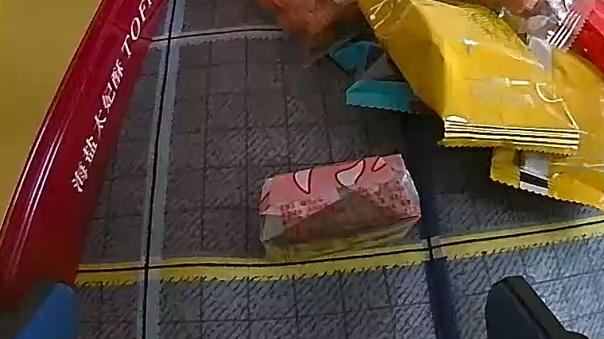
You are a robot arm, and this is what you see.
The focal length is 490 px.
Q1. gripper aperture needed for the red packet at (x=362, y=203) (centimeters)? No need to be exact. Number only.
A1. 3

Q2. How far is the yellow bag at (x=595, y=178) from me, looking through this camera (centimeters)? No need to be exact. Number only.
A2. 16

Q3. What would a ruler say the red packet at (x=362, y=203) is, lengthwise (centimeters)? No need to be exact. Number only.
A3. 5

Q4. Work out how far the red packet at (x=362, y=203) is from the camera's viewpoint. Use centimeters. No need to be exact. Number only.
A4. 15

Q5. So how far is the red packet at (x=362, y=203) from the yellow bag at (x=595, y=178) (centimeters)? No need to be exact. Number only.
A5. 10

